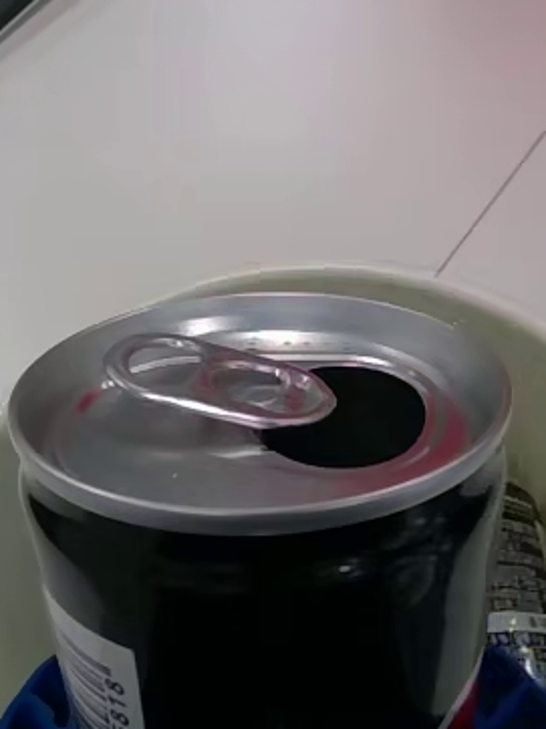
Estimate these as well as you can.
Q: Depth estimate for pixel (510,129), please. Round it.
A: It's roughly 53 centimetres from the lens.
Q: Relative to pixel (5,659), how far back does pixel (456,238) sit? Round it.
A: By about 27 centimetres.
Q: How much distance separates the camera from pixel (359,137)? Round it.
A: The camera is 55 centimetres from pixel (359,137).
